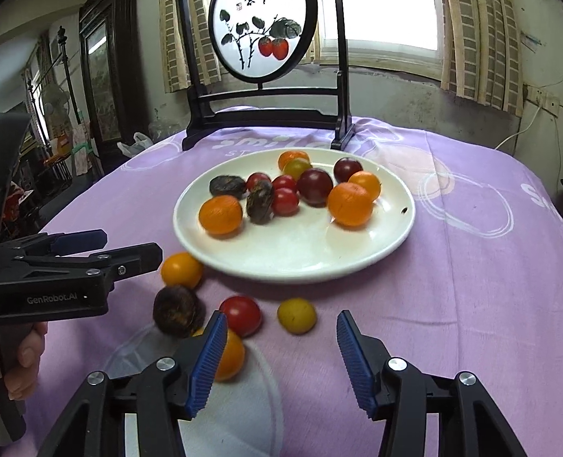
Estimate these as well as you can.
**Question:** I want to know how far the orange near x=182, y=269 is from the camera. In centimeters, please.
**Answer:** 19.3 centimeters

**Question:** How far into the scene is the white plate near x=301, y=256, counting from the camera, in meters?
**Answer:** 0.222 meters

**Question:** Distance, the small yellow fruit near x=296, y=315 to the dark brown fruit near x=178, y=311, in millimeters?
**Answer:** 88 millimeters

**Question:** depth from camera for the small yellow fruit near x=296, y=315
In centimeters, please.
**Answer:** 16.2 centimeters

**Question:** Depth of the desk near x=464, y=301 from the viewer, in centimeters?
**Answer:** 16.7 centimeters

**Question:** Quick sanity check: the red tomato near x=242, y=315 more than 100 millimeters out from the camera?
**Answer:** yes

